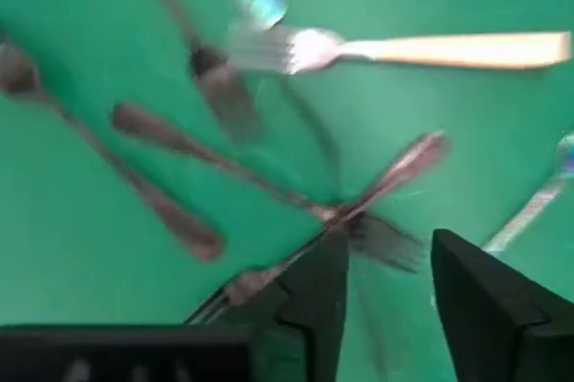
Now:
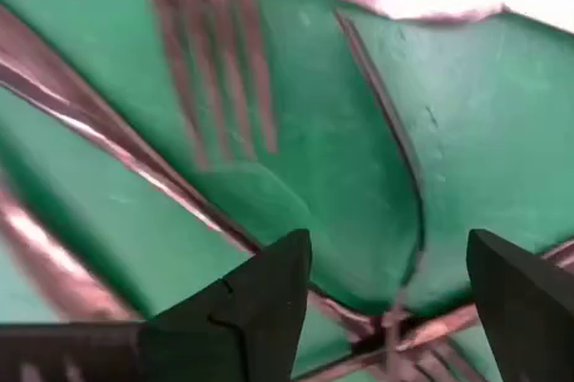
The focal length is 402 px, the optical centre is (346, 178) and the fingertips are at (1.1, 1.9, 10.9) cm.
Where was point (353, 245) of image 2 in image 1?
[309, 176]
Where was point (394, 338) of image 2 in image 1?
[341, 218]
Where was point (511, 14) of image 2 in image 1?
[345, 57]
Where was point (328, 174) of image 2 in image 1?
[289, 146]
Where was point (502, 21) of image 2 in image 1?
[342, 61]
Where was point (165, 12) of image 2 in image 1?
[205, 95]
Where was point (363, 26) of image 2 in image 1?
[288, 80]
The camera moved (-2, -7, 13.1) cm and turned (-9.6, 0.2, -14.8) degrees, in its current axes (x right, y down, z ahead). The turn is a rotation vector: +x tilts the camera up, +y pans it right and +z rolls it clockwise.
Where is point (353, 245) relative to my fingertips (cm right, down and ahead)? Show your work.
Same point in image 1: (309, 176)
Lens distortion: small
With the camera's turn undone = (309, 176) rotated by (9.6, -0.2, 14.8) degrees = (317, 99)
Disparity in y = 99 - 245 = -146 px
Pixels from centre = 99 - 178 = -79 px
Depth = (focal length × move down - pixels from centre × move ahead) / disparity = (402 × (-7) - (-79) × 13.1) / (-146) = (-2814 - (-1034.9)) / (-146) = -1779.1 / (-146) = 12.2 cm
Right of the camera = (x - centre x) × depth / focal length = (353 - 346) × 12.2 / 402 = 0.2 cm
Down from the camera = (y - centre y) × depth / focal length = (245 - 178) × 12.2 / 402 = 2.0 cm
From the fingertips = (right, down, depth) - fingertips = (0.2, 2.0, 12.2) - (1.1, 1.9, 10.9) = (-0.9, 0.1, 1.3) cm
Between the fingers? maybe
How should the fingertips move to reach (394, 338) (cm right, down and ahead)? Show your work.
Same point in image 1: (341, 218)
Lens distortion: small
With the camera's turn undone = (341, 218) rotated by (9.6, -0.2, 14.8) degrees = (338, 148)
Disparity in y = 148 - 338 = -190 px
Pixels from centre = 148 - 178 = -30 px
Depth = (focal length × move down - pixels from centre × move ahead) / disparity = (402 × (-7) - (-30) × 13.1) / (-190) = (-2814 - (-393)) / (-190) = -2421 / (-190) = 12.7 cm
Right of the camera = (x - centre x) × depth / focal length = (394 - 346) × 12.7 / 402 = 1.5 cm
Down from the camera = (y - centre y) × depth / focal length = (338 - 178) × 12.7 / 402 = 5.1 cm
From the fingertips = (right, down, depth) - fingertips = (1.5, 5.1, 12.7) - (1.1, 1.9, 10.9) = (0.4, 3.2, 1.8) cm
Between the fingers? no
